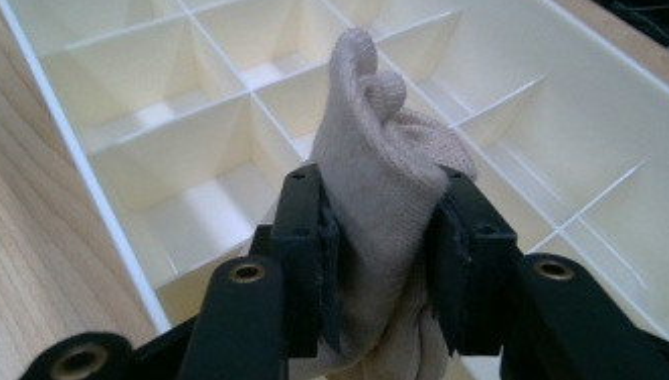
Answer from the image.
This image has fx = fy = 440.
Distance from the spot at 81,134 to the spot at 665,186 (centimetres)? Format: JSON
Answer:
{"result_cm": 26.4}
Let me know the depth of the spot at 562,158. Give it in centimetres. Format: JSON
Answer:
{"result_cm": 21.5}
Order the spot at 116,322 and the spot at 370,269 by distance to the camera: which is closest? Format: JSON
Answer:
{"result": "spot at 370,269"}
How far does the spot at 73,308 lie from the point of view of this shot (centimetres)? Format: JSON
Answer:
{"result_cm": 17.3}
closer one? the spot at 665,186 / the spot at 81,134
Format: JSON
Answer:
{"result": "spot at 665,186"}
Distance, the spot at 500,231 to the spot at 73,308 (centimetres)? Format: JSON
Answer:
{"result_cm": 17.0}
